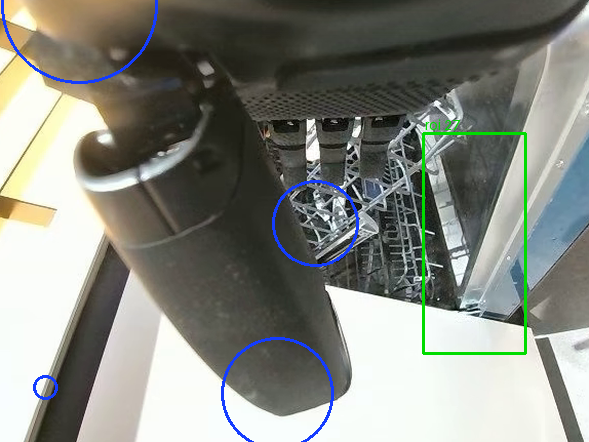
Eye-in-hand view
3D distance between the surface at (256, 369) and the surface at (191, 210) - 4.6 cm.
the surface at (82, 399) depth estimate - 24.2 cm.
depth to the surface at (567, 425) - 59.3 cm.
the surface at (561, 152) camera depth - 21.7 cm.
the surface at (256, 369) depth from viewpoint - 7.6 cm.
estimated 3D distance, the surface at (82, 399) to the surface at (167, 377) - 6.4 cm.
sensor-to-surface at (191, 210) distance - 5.1 cm.
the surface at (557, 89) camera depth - 19.1 cm.
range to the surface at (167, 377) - 28.3 cm.
